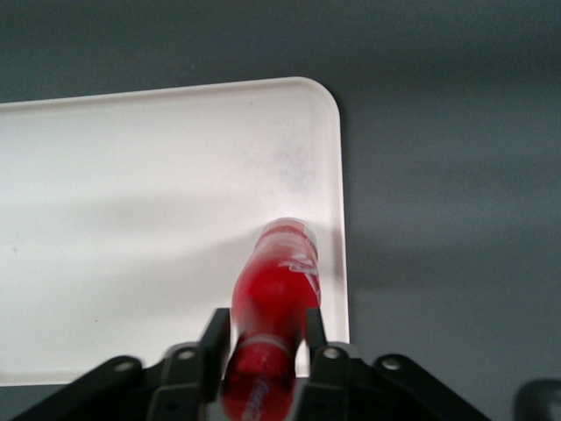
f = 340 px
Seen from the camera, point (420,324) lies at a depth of 31.2 cm.
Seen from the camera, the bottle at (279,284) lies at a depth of 17.5 cm.
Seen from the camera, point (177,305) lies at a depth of 31.7 cm.
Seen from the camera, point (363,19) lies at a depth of 26.2 cm.
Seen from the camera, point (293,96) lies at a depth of 27.3 cm.
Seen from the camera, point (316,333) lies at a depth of 12.3 cm.
